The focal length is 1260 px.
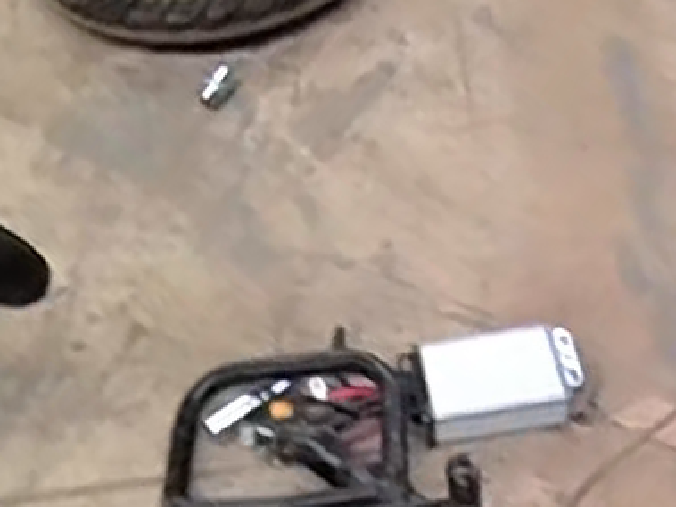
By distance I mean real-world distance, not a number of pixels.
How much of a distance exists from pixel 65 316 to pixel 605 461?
1.424 feet

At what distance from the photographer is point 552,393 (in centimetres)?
87.7

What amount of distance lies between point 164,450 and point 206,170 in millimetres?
272

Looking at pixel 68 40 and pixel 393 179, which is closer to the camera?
pixel 393 179

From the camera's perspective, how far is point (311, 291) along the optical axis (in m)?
1.002

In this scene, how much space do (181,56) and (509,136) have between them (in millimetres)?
320

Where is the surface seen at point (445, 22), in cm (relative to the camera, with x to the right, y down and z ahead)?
(10.1, -21.7, 117.8)

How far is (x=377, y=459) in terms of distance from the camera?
34.83 inches

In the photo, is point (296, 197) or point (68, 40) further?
point (68, 40)

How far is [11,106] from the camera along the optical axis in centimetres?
116.2

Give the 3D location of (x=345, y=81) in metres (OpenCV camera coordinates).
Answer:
(0.007, -0.156, 1.143)

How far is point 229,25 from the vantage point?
3.730ft

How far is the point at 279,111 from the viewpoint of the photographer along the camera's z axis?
112.4 centimetres

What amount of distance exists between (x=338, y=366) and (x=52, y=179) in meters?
0.338

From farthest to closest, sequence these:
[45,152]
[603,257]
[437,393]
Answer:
[45,152]
[603,257]
[437,393]

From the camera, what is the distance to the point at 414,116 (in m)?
1.108

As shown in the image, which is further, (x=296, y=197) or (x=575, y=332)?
(x=296, y=197)

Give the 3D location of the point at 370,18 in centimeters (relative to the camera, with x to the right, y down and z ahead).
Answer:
(3.1, -22.2, 119.2)

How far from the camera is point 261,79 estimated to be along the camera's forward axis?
1152 millimetres

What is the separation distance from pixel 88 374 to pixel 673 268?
46.2cm

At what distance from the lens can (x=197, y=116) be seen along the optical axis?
1125 mm

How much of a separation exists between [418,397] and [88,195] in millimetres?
365

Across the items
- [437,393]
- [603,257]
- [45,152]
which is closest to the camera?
[437,393]
